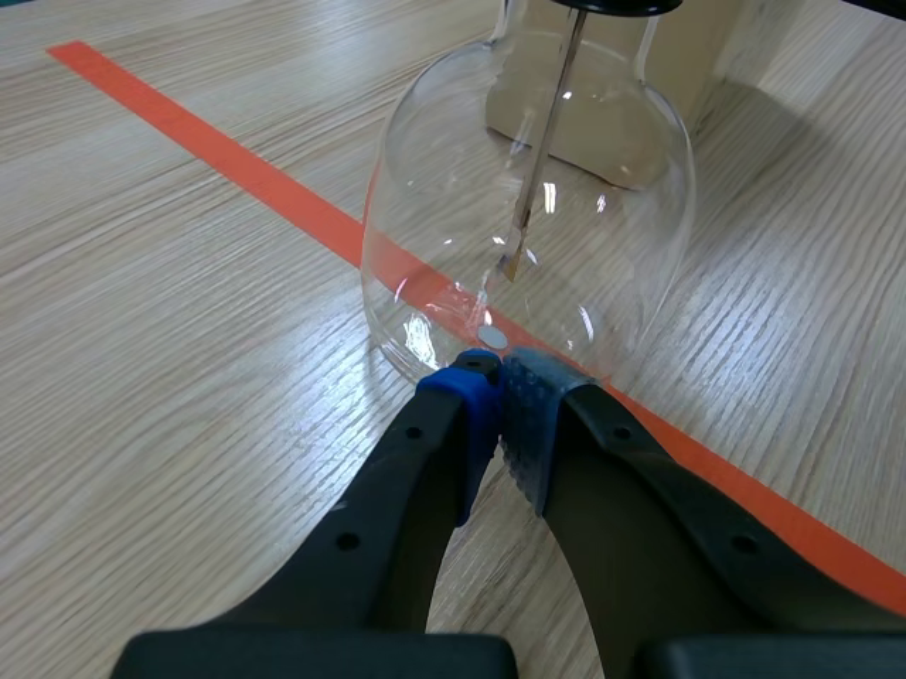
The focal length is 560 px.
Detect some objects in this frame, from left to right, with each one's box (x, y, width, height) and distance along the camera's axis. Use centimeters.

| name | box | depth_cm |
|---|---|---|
| red tape strip | [48, 42, 858, 573] | 16.4 |
| cardboard box | [486, 0, 319, 187] | 21.6 |

